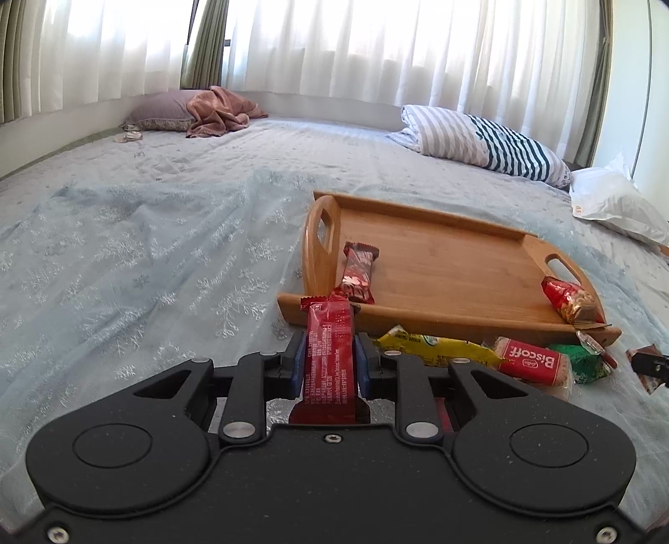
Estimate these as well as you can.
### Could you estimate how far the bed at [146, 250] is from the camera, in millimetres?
265 millimetres.

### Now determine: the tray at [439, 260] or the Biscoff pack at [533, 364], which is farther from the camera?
The tray.

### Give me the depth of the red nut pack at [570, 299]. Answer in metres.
0.266 metres.

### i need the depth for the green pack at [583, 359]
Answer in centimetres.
20.5 centimetres.

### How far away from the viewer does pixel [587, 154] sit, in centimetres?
138.2 centimetres.

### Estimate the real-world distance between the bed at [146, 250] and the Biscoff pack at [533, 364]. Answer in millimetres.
350 millimetres.

